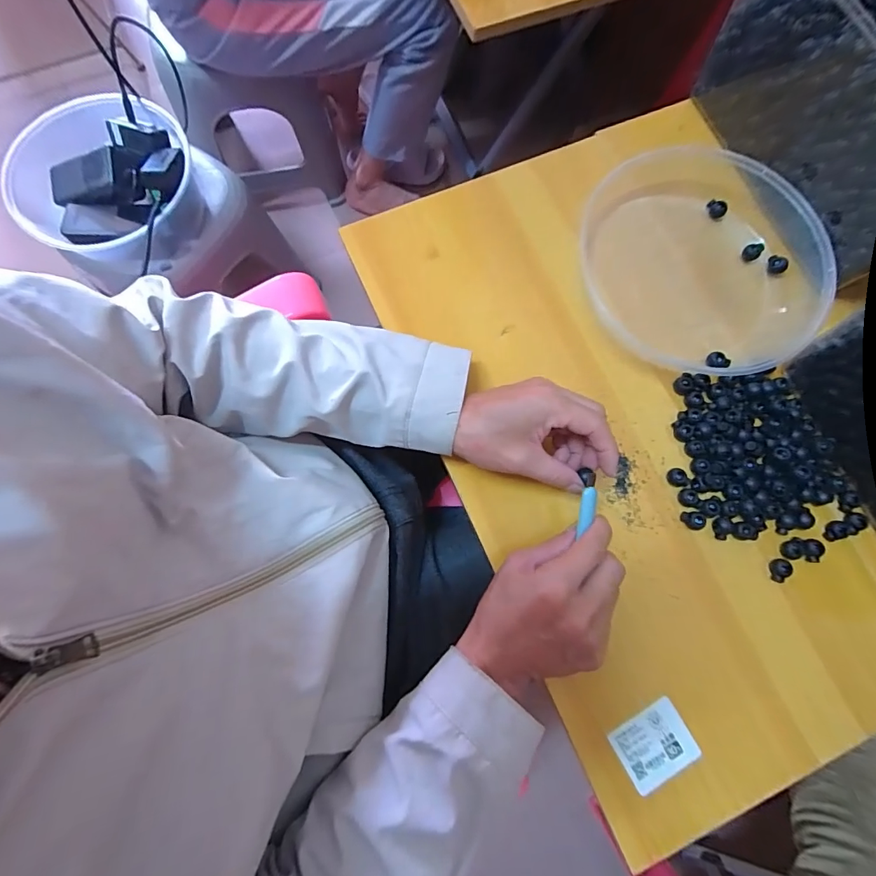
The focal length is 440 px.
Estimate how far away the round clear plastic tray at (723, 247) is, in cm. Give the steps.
Edge pixels: (580, 262), (836, 262)
Physical size: about 24.2 cm
Size in pixels = 836 - 580 = 256 px
Depth = focal length * physical size / size in pixels = 440 * 24.2 / 256 = 41.6 cm
